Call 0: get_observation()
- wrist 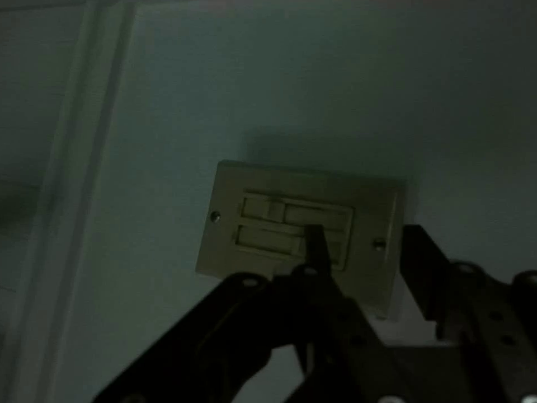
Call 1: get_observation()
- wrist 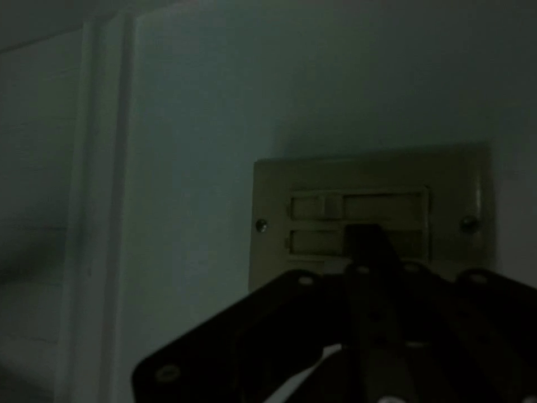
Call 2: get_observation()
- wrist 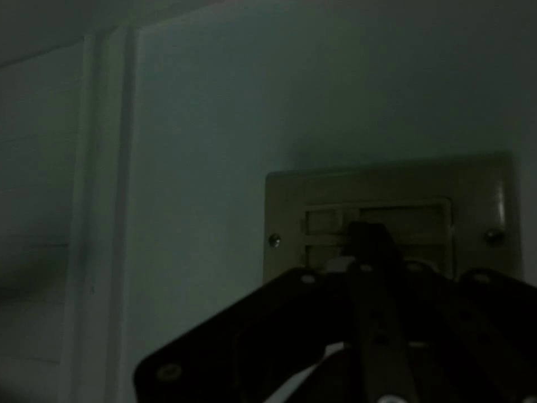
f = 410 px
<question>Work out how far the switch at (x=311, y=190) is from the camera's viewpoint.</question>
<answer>19.3 centimeters</answer>
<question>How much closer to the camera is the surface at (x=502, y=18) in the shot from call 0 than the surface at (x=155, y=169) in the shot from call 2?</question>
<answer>6.4 centimeters</answer>
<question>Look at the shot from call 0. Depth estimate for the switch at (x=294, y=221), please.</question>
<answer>22.0 centimeters</answer>
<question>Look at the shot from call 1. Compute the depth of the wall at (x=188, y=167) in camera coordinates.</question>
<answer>29.0 centimeters</answer>
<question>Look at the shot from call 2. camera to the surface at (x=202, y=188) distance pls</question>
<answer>27.9 centimeters</answer>
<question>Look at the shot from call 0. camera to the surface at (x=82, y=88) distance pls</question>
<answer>36.1 centimeters</answer>
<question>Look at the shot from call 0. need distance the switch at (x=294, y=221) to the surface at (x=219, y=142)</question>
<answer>11.1 centimeters</answer>
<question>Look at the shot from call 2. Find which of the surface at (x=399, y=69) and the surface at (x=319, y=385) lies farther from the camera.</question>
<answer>The surface at (x=399, y=69)</answer>
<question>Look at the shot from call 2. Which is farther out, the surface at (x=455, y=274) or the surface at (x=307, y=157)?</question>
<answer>The surface at (x=307, y=157)</answer>
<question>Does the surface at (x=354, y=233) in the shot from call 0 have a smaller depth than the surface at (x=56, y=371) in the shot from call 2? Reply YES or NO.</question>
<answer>YES</answer>
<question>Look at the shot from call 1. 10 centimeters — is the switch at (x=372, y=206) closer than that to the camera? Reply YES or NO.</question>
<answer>NO</answer>
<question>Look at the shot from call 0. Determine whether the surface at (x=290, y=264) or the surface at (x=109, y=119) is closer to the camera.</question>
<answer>The surface at (x=290, y=264)</answer>
